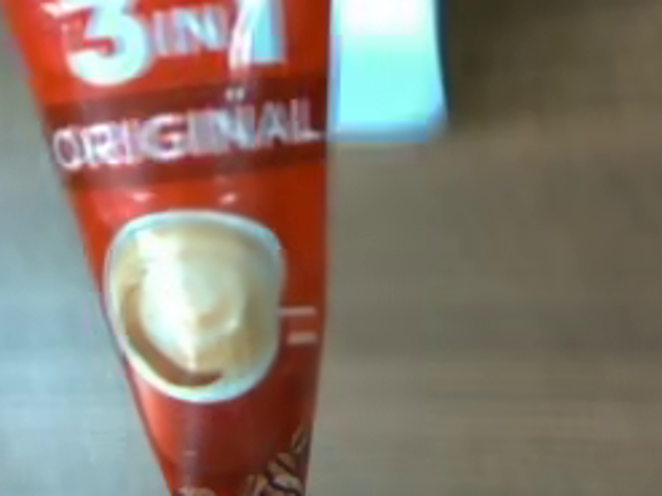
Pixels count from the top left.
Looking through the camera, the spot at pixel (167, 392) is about 8 centimeters away.
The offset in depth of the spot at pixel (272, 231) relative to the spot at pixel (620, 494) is -15 centimeters.
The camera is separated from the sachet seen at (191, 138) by 7 centimeters.
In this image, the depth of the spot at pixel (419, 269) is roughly 24 centimeters.
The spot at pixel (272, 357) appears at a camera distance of 8 centimeters.
